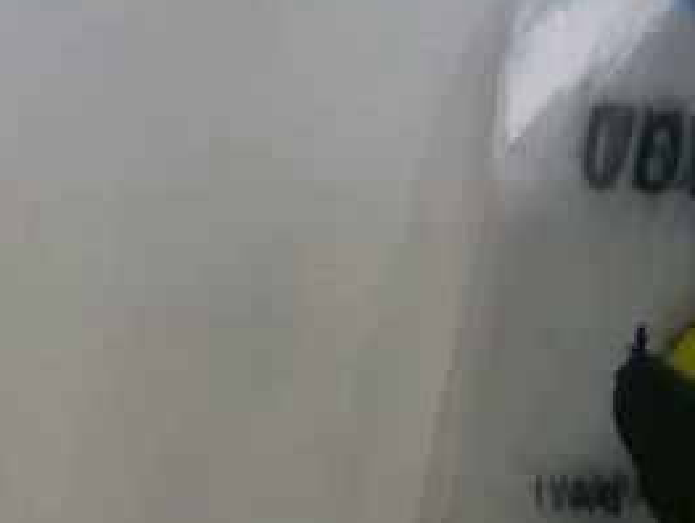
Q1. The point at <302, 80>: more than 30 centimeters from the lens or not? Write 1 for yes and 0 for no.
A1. 1

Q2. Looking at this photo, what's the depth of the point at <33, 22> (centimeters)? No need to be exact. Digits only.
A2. 44

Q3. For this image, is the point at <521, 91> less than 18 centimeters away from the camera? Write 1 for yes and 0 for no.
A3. 0

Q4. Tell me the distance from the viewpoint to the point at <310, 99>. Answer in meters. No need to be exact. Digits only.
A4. 0.47

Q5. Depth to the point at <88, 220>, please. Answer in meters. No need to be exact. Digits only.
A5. 0.47

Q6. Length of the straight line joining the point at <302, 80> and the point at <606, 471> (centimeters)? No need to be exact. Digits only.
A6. 23

